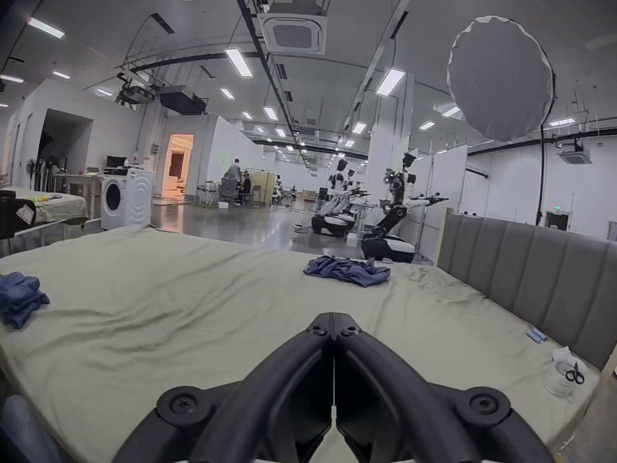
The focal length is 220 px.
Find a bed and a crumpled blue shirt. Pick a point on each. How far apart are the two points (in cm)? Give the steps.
Bed: pixel (204, 328), depth: about 38.1 cm
Crumpled blue shirt: pixel (346, 271), depth: about 85.1 cm
Gap in the image plane: about 33.0 cm
Depth gap = 85.1 - 38.1 = 47.0 cm
Straight-line distance = sqrt(gap in the image plane^2 + depth gap^2) = sqrt(33.0^2 + 47.0^2) = 57.4 cm
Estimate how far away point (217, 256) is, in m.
0.836
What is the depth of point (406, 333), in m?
0.504
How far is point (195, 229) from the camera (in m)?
3.242
